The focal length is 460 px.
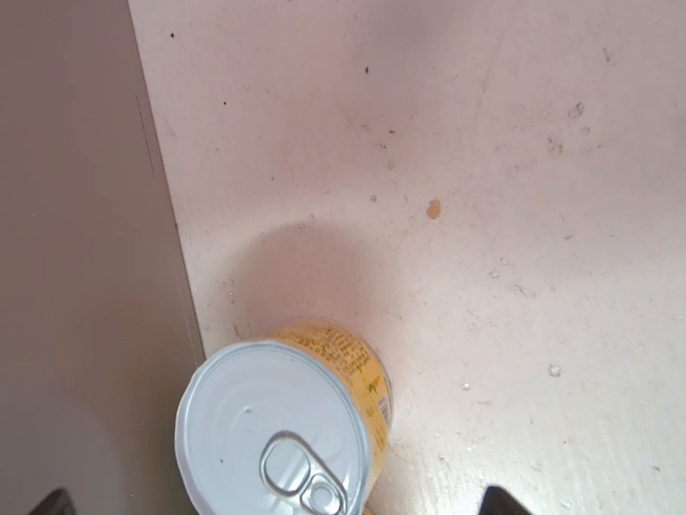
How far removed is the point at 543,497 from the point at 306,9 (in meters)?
0.227

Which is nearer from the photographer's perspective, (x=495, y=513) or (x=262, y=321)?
(x=495, y=513)

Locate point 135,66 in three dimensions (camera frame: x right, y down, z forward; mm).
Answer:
(-114, -97, 234)

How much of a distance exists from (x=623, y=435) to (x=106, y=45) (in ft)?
0.914

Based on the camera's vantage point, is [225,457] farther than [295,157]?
No

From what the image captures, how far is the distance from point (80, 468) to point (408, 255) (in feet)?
0.497

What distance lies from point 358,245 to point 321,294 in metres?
0.028

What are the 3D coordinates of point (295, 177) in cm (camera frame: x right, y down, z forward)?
(-2.6, -3.7, 22.4)

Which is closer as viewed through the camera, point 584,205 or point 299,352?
point 299,352

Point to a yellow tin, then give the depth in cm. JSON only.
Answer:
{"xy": [271, 446], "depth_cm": 16.4}

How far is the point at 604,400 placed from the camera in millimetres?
199

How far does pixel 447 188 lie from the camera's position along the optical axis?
21.0cm

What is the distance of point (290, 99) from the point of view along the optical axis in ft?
0.736

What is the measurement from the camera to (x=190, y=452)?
0.557 feet

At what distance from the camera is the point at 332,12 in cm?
22.0

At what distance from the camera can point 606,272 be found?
0.651 ft

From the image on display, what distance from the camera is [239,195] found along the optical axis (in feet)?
0.757

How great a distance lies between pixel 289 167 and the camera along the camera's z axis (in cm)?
22.5
